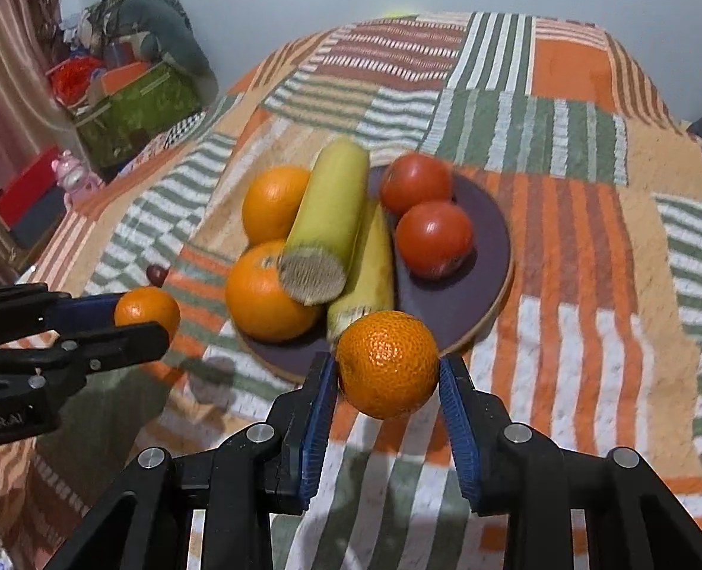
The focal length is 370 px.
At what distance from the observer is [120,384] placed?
22.3 centimetres

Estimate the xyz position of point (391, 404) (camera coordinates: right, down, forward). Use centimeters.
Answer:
(1.2, 3.7, 10.9)

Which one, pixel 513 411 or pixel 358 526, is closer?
pixel 358 526

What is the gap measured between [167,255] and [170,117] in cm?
138.1

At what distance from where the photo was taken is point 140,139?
3.238 feet

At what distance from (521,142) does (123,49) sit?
159.7 centimetres

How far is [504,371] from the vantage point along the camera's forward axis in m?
0.172

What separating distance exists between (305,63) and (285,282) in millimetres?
401

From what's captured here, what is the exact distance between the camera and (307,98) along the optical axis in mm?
405

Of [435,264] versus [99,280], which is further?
[99,280]

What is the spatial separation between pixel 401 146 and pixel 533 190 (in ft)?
0.492

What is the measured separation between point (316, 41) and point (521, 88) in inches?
12.40

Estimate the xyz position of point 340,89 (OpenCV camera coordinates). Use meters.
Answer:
(-0.017, -0.242, 0.410)

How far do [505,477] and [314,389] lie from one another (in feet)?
0.178

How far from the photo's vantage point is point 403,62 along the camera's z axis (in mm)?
427

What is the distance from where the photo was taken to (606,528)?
4.8cm

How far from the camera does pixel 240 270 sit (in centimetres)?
21.1

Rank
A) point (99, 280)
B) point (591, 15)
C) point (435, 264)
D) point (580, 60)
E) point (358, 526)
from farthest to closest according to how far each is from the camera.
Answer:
point (591, 15), point (580, 60), point (99, 280), point (435, 264), point (358, 526)

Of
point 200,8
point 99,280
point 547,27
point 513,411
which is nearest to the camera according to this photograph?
point 513,411

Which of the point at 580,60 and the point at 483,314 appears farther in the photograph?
the point at 580,60

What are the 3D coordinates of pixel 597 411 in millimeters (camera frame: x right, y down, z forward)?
(123, 66, 147)

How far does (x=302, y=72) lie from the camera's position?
0.429m

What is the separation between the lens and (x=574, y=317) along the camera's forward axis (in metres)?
0.178
